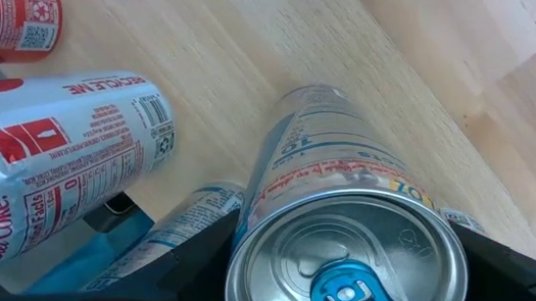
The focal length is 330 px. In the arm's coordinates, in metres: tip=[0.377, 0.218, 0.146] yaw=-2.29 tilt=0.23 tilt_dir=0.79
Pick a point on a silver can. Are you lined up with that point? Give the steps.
Silver can: at (346, 284)
Spot straight below the gripper: (334, 228)
Gap right in the picture: about 0.007 m
Gap up in the picture: about 0.009 m (measured parallel to the ground, though from here the point appears below the landing spot)
Picture right, in the arm's axes = (cos(yaw), sin(yaw)) = (cos(-2.29), sin(-2.29)) = (-0.659, -0.752)
Picture up, in the arm's axes = (-sin(yaw), cos(yaw)) = (0.752, -0.659)
Move = gap right * picture right + gap up * picture up = 0.007 * (-0.659, -0.752) + 0.009 * (0.752, -0.659) = (0.002, -0.011) m
Target = tip + move = (0.377, 0.218) + (0.002, -0.011) = (0.379, 0.207) m
Length of the move = sqrt(0.002^2 + (-0.011)^2) = 0.011 m
Lined up (within 0.02 m)? 0.011 < 0.02, so yes
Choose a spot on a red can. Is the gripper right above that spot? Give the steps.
Red can: at (19, 9)
Spot straight below the gripper: (334, 228)
Gap right in the picture: about -0.170 m
Gap up in the picture: about 0.076 m
Picture right, in the arm's axes = (cos(yaw), sin(yaw)) = (cos(-2.29), sin(-2.29)) = (-0.659, -0.752)
Picture up, in the arm's axes = (-sin(yaw), cos(yaw)) = (0.752, -0.659)
Move = gap right * picture right + gap up * picture up = -0.170 * (-0.659, -0.752) + 0.076 * (0.752, -0.659) = (0.169, 0.078) m
Target = tip + move = (0.377, 0.218) + (0.169, 0.078) = (0.546, 0.296) m
Length of the move = sqrt(0.169^2 + 0.078^2) = 0.186 m
Lined up (within 0.02 m)? 0.186 >= 0.02, so no
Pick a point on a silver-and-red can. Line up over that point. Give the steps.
Silver-and-red can: at (77, 130)
Spot straight below the gripper: (334, 228)
Gap right in the picture: about -0.106 m
Gap up in the picture: about 0.025 m
Picture right, in the arm's axes = (cos(yaw), sin(yaw)) = (cos(-2.29), sin(-2.29)) = (-0.659, -0.752)
Picture up, in the arm's axes = (-sin(yaw), cos(yaw)) = (0.752, -0.659)
Move = gap right * picture right + gap up * picture up = -0.106 * (-0.659, -0.752) + 0.025 * (0.752, -0.659) = (0.089, 0.063) m
Target = tip + move = (0.377, 0.218) + (0.089, 0.063) = (0.466, 0.281) m
Length of the move = sqrt(0.089^2 + 0.063^2) = 0.109 m
Lined up before the move (within 0.02 m)? 0.109 >= 0.02, so no
